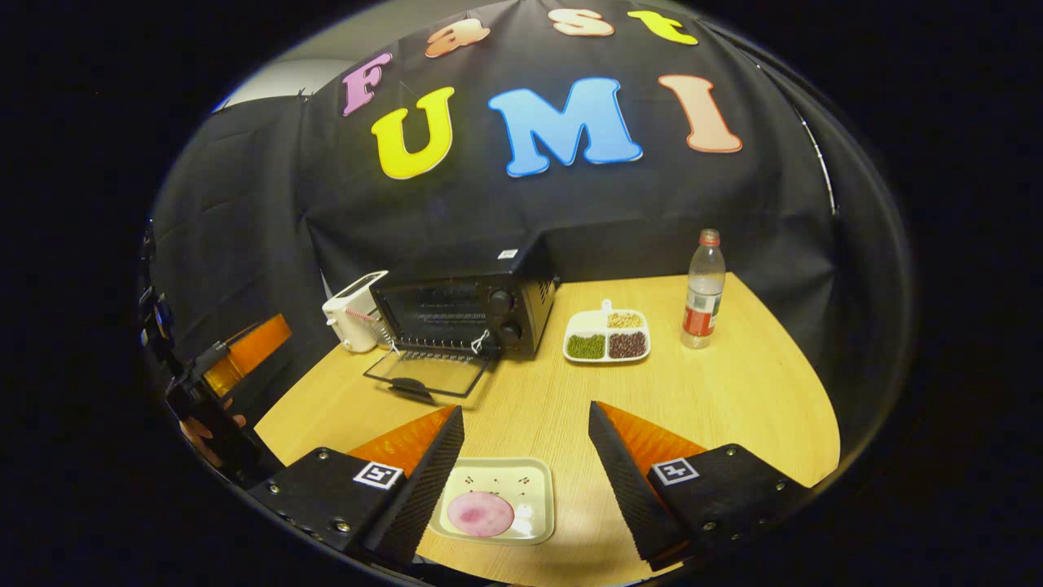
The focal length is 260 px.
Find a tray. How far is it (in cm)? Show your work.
Position in the image: (588, 323)
Edge pixels: (565, 331), (649, 331)
Size in the image = 649 − 565 = 84 px
Actual size ≈ 16.0 cm
Distance from the camera = focal length × actual size / size in the image = 260 × 16.0 / 84 = 49.5 cm
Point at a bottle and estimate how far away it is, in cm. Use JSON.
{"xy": [707, 259], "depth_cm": 30.2}
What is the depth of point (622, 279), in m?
0.677
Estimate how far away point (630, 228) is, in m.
0.585
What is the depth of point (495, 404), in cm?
37.8
